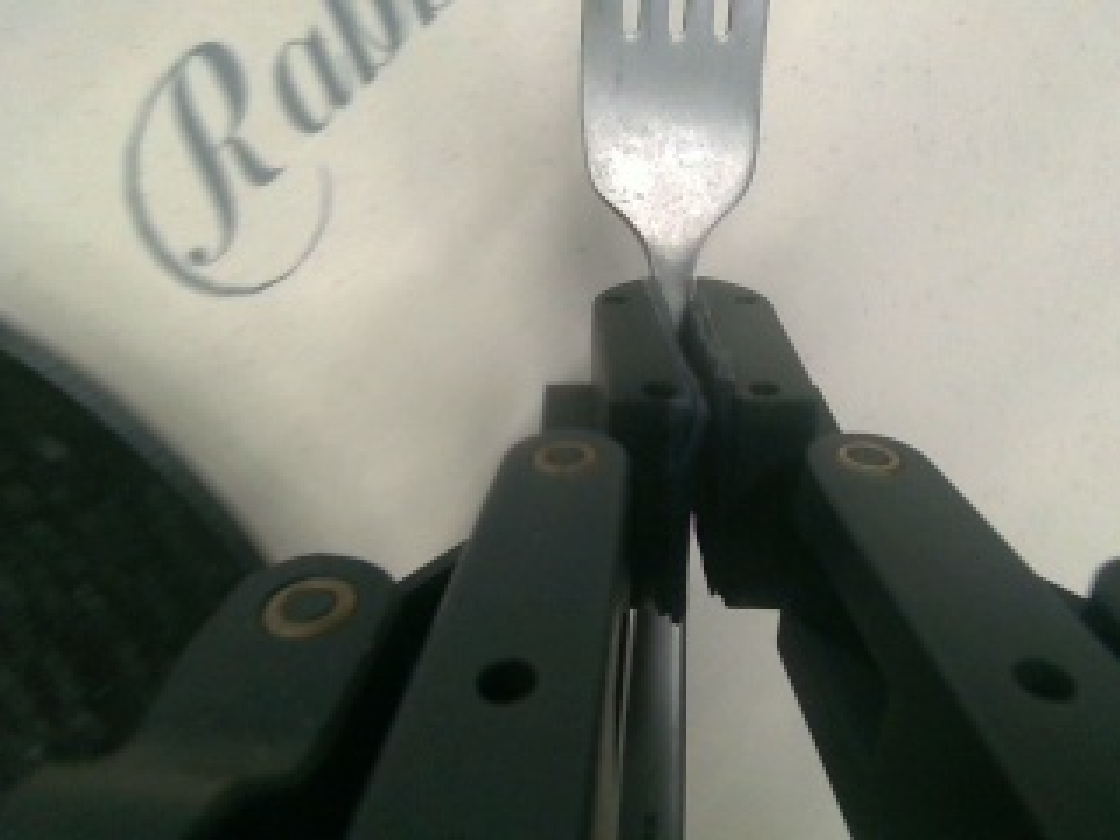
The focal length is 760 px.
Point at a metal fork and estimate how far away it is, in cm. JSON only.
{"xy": [670, 82], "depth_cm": 10.5}
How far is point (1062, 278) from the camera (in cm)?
15.7
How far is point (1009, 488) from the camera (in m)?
0.162
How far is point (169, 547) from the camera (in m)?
0.107
